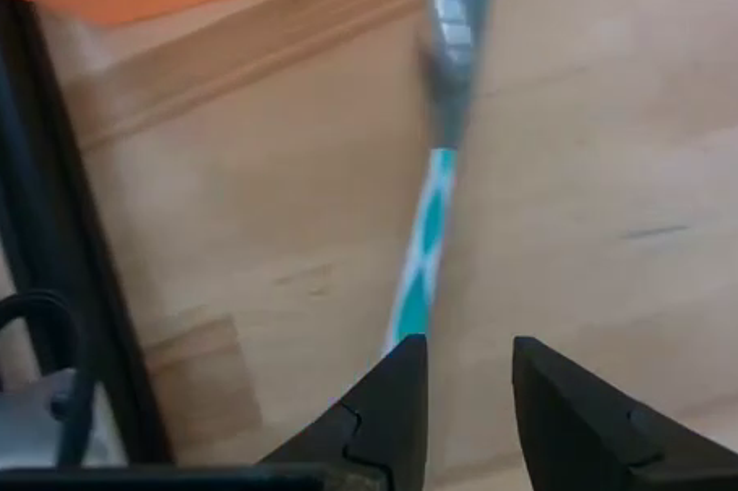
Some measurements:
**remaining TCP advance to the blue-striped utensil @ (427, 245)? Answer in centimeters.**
5.6 centimeters

